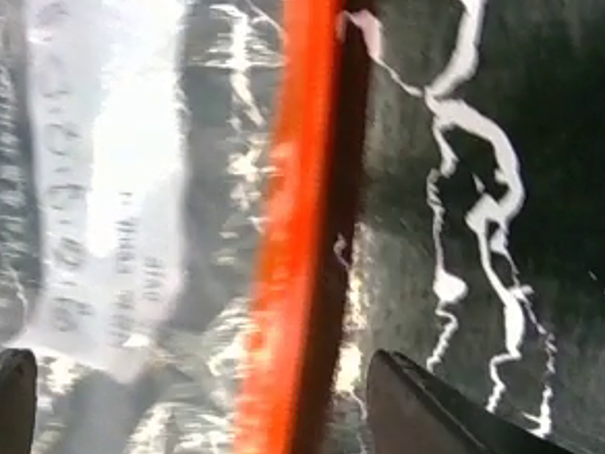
Between the surface at [117, 249] and the surface at [469, 185], the nearer to the camera turns out to be the surface at [469, 185].
distance from the zipper at [295, 237] to the surface at [500, 270] is roughly 2 inches
The distance between the lens and the zipper at [295, 237] is 7 inches.
